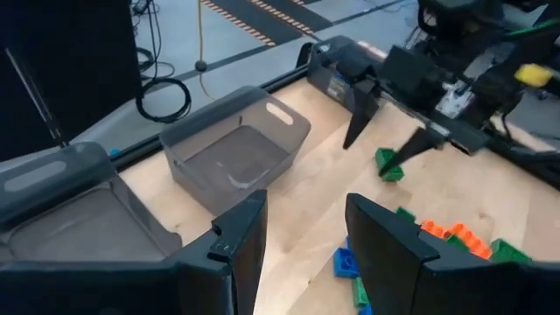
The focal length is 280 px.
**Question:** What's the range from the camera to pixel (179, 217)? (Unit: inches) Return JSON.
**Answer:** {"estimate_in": 15.3}

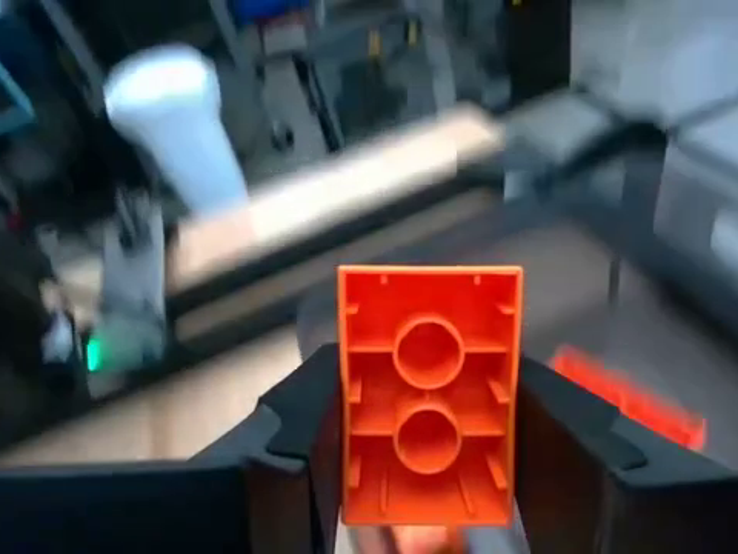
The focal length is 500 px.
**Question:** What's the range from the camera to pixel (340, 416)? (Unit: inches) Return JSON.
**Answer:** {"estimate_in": 2.8}

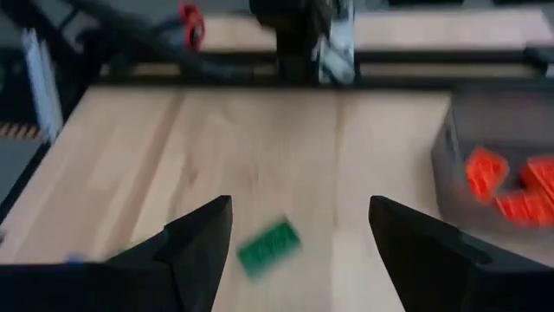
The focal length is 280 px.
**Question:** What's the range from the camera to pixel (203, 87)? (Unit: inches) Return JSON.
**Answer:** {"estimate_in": 17.6}

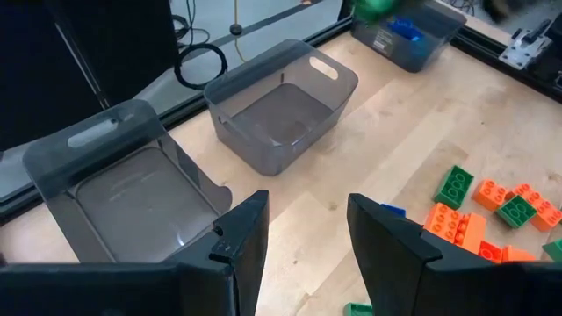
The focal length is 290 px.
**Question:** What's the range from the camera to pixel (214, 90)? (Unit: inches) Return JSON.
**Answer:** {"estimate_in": 15.4}

